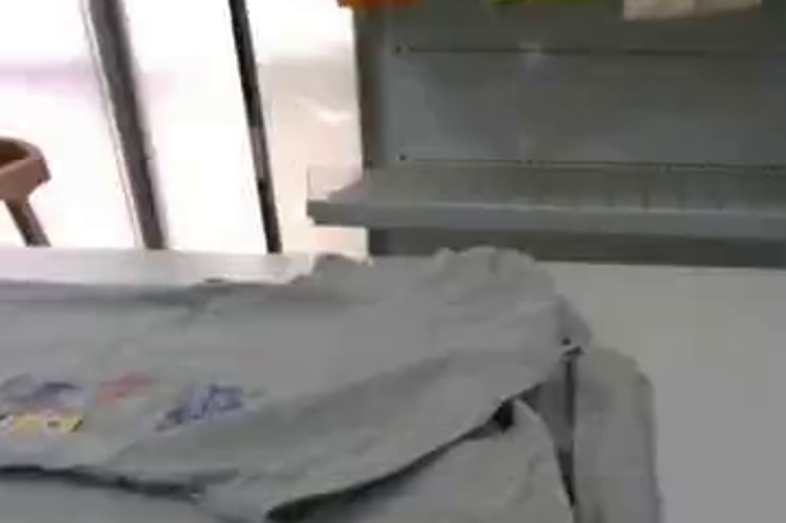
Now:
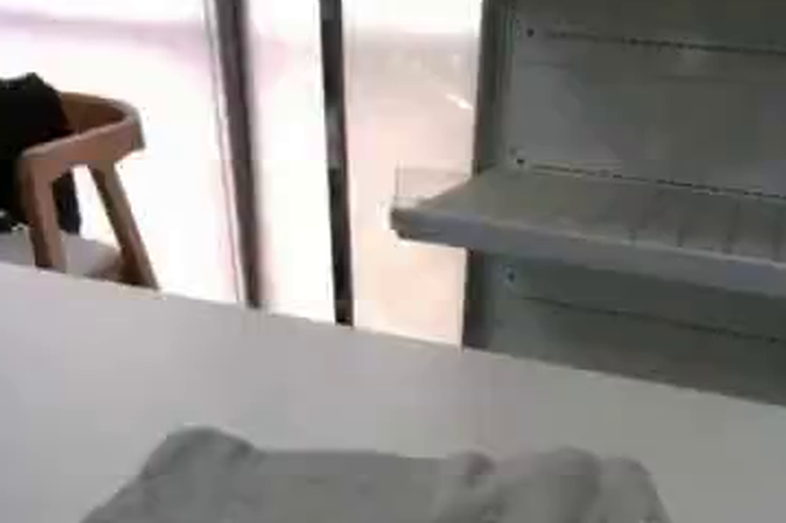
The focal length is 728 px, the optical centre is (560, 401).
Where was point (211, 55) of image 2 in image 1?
[99, 85]
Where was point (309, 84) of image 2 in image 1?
[199, 106]
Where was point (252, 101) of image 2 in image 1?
[145, 126]
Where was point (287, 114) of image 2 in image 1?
[180, 135]
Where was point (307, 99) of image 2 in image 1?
[198, 120]
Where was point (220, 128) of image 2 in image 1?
[115, 152]
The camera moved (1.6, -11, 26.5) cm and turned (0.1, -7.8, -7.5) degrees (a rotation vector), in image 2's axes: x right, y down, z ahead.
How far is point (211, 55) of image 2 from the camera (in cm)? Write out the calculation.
In image 1: (99, 85)
Lens distortion: small
Without the rotation = (99, 85) rotated by (-0.1, 7.8, 7.5) degrees = (268, 60)
Disparity in x = 268 − 211 = 57 px
Pixels from centre = 268 − 560 = -292 px
Depth = (focal length × move right − pixels from centre × move ahead) ÷ disparity = (728 × 1.6 − (-292) × 26.5) ÷ 57 = (1164.8 − (-7738)) ÷ 57 = 8902.8 ÷ 57 = 156.2 cm
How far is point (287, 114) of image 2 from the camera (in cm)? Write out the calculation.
In image 1: (180, 135)
Lens distortion: small
Without the rotation = (180, 135) rotated by (-0.1, 7.8, 7.5) degrees = (333, 113)
Disparity in x = 333 − 287 = 46 px
Pixels from centre = 333 − 560 = -227 px
Depth = (focal length × move right − pixels from centre × move ahead) ÷ disparity = (728 × 1.6 − (-227) × 26.5) ÷ 46 = (1164.8 − (-6015.5)) ÷ 46 = 7180.3 ÷ 46 = 156.1 cm
